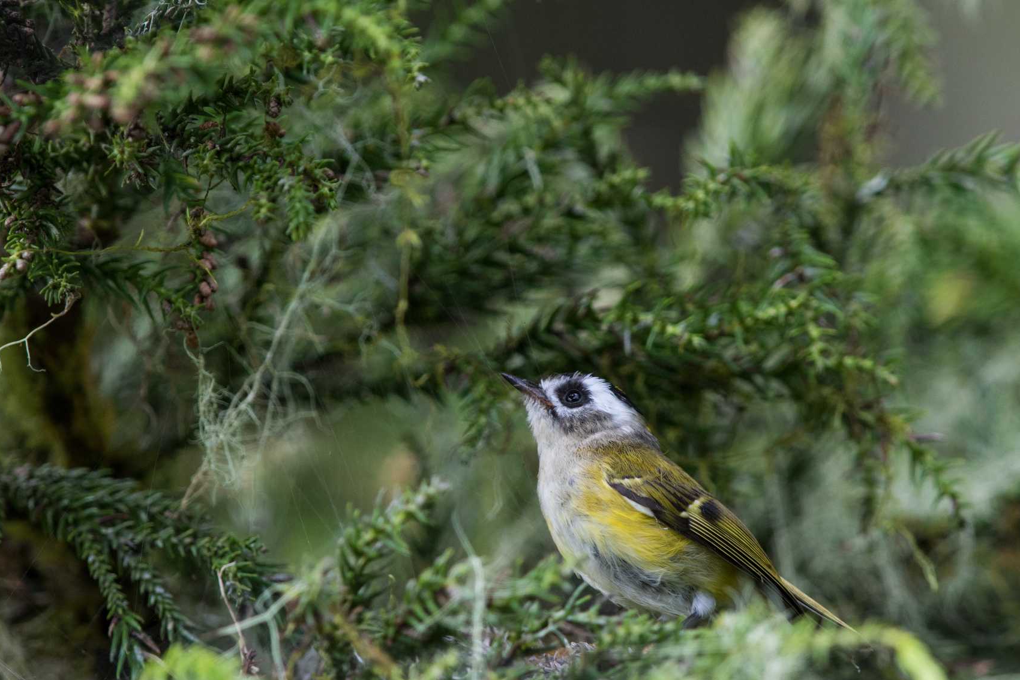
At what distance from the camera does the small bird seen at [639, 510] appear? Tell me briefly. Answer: Maybe 27.4 cm.
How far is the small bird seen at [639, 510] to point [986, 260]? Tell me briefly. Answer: Roughly 13.0 cm.
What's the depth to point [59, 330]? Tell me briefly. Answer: Roughly 23.8 cm.
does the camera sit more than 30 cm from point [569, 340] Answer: no
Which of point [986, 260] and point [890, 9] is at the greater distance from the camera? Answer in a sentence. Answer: Point [986, 260] is farther.
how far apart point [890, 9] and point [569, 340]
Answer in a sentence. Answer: I'd say 10.9 cm.
